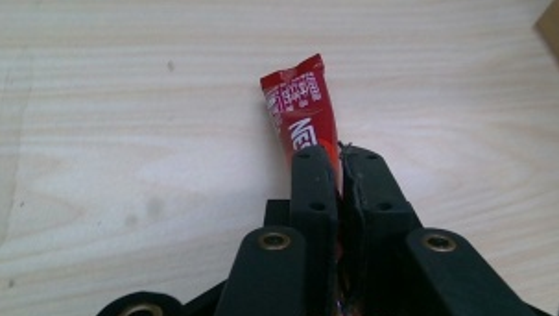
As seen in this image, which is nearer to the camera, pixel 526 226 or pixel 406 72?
pixel 526 226

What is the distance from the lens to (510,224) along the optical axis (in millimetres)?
152

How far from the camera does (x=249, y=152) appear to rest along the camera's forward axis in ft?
0.529

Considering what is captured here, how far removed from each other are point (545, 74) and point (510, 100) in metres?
0.032

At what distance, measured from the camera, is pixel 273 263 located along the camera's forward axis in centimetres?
6.6

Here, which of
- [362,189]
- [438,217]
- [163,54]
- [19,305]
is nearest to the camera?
[362,189]

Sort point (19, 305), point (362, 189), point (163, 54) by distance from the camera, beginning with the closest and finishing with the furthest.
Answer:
point (362, 189)
point (19, 305)
point (163, 54)

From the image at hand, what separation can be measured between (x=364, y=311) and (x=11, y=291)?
4.43 inches

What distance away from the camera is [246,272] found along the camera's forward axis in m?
0.064

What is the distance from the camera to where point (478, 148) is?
17.0 cm

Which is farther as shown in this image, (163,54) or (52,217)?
(163,54)

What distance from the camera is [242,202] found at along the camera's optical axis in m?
0.149

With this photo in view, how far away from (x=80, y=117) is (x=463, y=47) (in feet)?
0.606

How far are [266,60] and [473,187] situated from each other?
10.7cm

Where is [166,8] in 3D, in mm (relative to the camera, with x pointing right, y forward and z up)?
(-55, 201, 74)

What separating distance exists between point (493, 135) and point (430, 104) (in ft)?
0.101

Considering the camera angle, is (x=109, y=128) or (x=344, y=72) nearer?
(x=109, y=128)

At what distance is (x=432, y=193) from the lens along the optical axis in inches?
6.17

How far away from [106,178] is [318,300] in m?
0.103

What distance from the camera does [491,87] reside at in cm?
19.0

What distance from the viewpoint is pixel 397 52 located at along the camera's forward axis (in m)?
0.197

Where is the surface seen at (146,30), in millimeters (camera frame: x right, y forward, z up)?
(-62, 192, 60)

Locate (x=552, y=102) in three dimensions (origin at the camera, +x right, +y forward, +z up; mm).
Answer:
(133, 188, 27)
